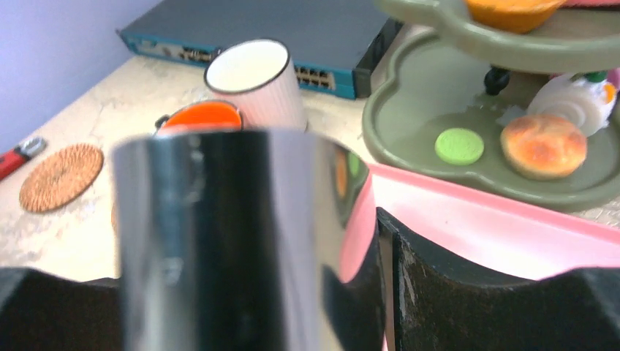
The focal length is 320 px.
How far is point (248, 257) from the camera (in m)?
0.071
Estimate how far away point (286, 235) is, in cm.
7.6
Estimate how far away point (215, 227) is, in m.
0.070
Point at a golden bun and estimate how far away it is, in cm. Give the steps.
Position in the image: (543, 140)
Opposite edges: (543, 115), (543, 179)
Span in pixels = 179 - 115 = 64 px
Physical span ≈ 5.7 cm
Distance = focal length × physical span / span in pixels = 320 × 5.7 / 64 = 28.5 cm
